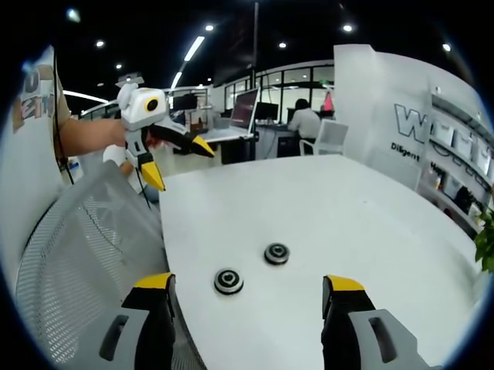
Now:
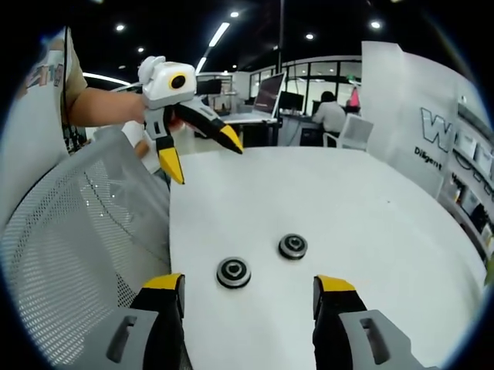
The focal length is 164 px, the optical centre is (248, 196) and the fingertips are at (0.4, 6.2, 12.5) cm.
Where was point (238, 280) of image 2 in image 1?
[233, 287]
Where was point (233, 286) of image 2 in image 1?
[229, 292]
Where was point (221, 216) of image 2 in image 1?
[210, 231]
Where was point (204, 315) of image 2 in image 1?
[208, 319]
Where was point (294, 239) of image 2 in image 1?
[277, 247]
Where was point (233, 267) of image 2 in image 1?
[228, 277]
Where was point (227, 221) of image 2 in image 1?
[216, 236]
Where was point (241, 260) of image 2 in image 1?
[233, 270]
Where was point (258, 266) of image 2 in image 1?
[249, 273]
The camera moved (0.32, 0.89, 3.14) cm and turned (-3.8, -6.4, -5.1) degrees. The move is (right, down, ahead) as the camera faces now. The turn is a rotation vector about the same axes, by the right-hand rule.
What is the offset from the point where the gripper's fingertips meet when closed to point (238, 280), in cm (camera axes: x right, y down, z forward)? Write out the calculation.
Match in image 1: (233, 287)
Lens distortion: too large to triangulate
Depth: about 17.4 cm
Right of the camera: about -1.2 cm
Down from the camera: about 9.9 cm
From the fingertips = (right, down, depth) - fingertips = (-1.2, 9.9, 17.4) - (0.4, 6.2, 12.5) = (-1.6, 3.7, 4.9) cm
Is that point where the fingertips would close? no
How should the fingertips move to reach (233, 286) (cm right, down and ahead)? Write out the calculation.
Match in image 1: (229, 292)
Lens distortion: too large to triangulate
Depth: about 17.2 cm
Right of the camera: about -1.8 cm
Down from the camera: about 10.6 cm
From the fingertips = (right, down, depth) - fingertips = (-1.8, 10.6, 17.2) - (0.4, 6.2, 12.5) = (-2.2, 4.4, 4.7) cm
Is that point where the fingertips would close? no
